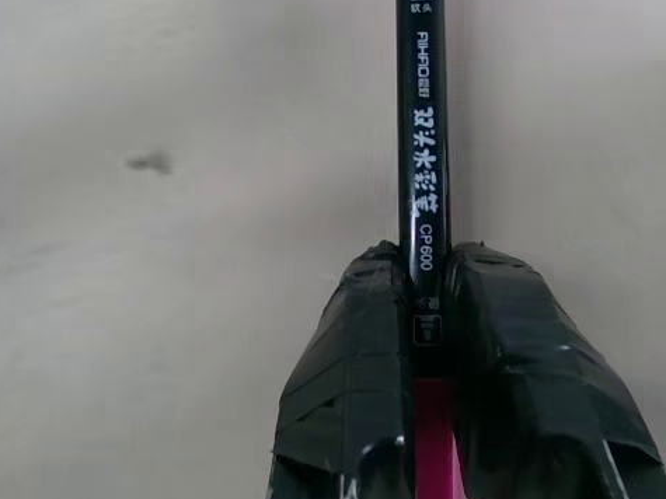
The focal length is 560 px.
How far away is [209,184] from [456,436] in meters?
0.068

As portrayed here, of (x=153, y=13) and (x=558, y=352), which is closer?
(x=558, y=352)

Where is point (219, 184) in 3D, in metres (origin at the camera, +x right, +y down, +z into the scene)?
(-0.023, -0.013, 0.113)

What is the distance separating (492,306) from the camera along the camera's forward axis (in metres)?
0.071

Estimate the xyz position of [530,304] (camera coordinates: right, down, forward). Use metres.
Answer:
(0.026, 0.007, 0.071)

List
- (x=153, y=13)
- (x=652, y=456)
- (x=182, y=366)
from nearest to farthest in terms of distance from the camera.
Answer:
(x=652, y=456)
(x=182, y=366)
(x=153, y=13)

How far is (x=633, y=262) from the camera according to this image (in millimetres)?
100

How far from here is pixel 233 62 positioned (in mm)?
121

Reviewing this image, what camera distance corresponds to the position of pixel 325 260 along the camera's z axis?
10.4cm

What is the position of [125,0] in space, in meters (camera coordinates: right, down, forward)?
(-0.049, -0.059, 0.130)

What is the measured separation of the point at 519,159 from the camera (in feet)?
0.352

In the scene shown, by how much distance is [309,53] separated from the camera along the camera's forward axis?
11.8 cm

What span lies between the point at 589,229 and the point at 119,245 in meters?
0.092

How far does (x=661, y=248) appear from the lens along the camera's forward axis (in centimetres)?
10.1

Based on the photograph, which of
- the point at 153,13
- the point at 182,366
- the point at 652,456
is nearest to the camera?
the point at 652,456

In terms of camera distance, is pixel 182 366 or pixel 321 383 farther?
pixel 182 366

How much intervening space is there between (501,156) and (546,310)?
0.153 feet

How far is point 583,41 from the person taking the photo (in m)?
0.114

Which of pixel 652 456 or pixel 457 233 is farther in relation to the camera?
pixel 457 233

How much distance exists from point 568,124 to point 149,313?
91 mm

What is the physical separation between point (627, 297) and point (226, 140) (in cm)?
8.4

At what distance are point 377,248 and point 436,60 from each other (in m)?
0.035

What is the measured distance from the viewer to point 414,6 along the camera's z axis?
0.319 feet
